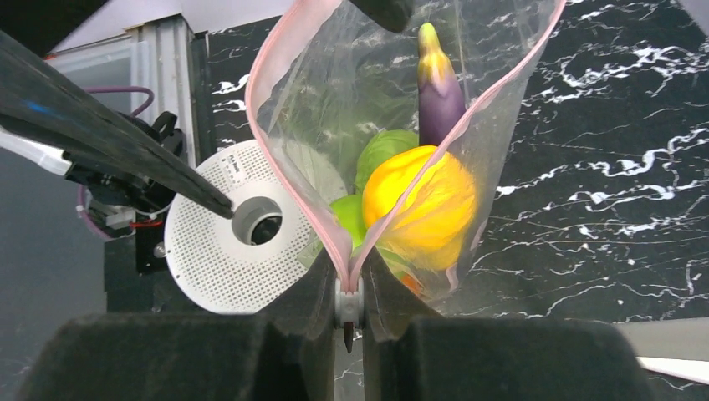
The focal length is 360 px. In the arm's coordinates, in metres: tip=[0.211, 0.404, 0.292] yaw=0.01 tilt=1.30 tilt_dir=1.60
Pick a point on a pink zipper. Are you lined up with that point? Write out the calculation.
Pink zipper: pixel (325, 226)
Spot straight below the gripper: (350, 250)
Error right in the picture: about -0.007 m
Error up in the picture: about 0.000 m
Picture right, in the arm's axes = (cos(yaw), sin(yaw)) = (cos(0.01), sin(0.01)) = (1.000, 0.010)
Picture up, in the arm's axes = (-sin(yaw), cos(yaw)) = (-0.010, 1.000)
Move = error right * picture right + error up * picture up = -0.007 * (1.000, 0.010) + 0.000 * (-0.010, 1.000) = (-0.007, 0.000) m
Goal = tip + move = (0.211, 0.404) + (-0.007, 0.000) = (0.204, 0.404) m
Length of the move = sqrt((-0.007)^2 + 0.000^2) = 0.007 m
Lined up (within 0.02 m)? 0.007 < 0.02, so yes
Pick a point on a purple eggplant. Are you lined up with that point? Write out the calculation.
Purple eggplant: pixel (439, 96)
Spot straight below the gripper: (350, 250)
Error right in the picture: about 0.054 m
Error up in the picture: about 0.113 m
Picture right, in the arm's axes = (cos(yaw), sin(yaw)) = (cos(0.01), sin(0.01)) = (1.000, 0.010)
Picture up, in the arm's axes = (-sin(yaw), cos(yaw)) = (-0.010, 1.000)
Move = error right * picture right + error up * picture up = 0.054 * (1.000, 0.010) + 0.113 * (-0.010, 1.000) = (0.053, 0.114) m
Goal = tip + move = (0.211, 0.404) + (0.053, 0.114) = (0.264, 0.518) m
Length of the move = sqrt(0.053^2 + 0.114^2) = 0.126 m
Lined up (within 0.02 m)? 0.126 >= 0.02, so no
